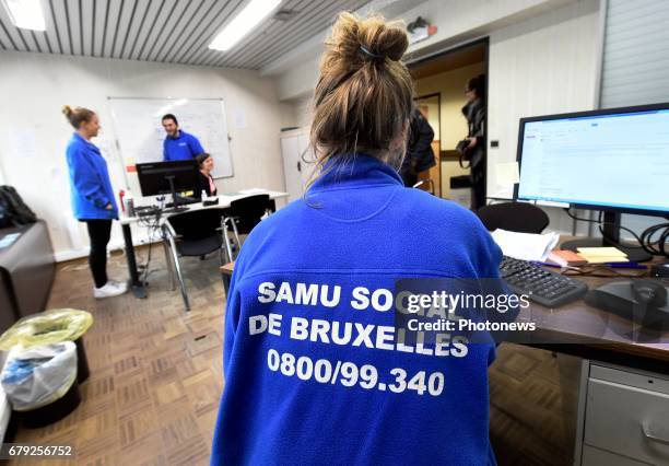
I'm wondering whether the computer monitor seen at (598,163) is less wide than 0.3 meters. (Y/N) N.
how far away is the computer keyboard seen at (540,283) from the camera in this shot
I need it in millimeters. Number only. 1112
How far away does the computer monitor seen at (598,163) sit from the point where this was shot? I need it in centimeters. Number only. 130.5
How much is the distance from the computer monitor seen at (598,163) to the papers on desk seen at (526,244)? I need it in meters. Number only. 0.332
